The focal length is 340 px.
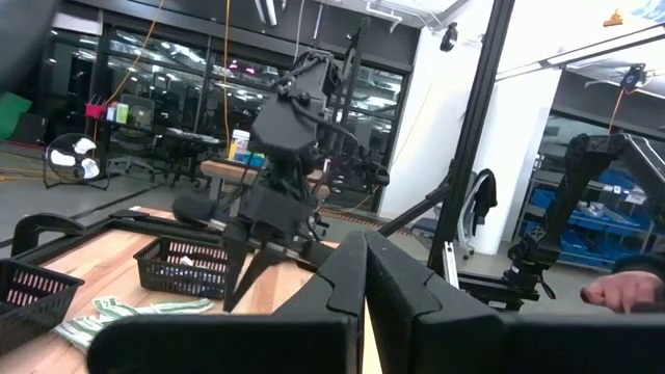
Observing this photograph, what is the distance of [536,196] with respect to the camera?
3845 mm

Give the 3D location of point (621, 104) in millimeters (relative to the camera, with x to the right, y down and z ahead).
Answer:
(3336, -997, 3867)

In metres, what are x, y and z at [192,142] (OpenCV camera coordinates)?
(-1.499, -0.500, 3.543)

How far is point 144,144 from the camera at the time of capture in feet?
11.69

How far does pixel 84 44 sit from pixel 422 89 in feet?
12.05

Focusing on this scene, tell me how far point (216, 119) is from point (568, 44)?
3.47 metres

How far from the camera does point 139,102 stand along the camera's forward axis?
341.1 centimetres

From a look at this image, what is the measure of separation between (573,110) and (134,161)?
194.31 inches

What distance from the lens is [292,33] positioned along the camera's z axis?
375.2 centimetres

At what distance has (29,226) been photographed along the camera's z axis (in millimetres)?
557

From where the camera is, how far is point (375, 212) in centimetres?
373.2

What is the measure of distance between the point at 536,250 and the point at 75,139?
12.979ft

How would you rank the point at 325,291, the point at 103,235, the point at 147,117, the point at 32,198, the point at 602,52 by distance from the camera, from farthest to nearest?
the point at 147,117 → the point at 32,198 → the point at 602,52 → the point at 103,235 → the point at 325,291

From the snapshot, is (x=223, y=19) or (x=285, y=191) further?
(x=223, y=19)

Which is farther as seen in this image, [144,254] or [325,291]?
[144,254]

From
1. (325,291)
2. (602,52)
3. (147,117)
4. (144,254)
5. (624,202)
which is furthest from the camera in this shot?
(624,202)

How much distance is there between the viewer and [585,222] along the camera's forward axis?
12.374ft

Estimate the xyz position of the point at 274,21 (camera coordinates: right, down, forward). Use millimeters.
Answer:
(-668, -1881, 3730)

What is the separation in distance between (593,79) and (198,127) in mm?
4515

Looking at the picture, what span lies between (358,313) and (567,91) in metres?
4.76

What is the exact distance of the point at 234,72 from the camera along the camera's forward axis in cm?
369.5

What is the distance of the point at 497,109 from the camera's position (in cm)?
357.5
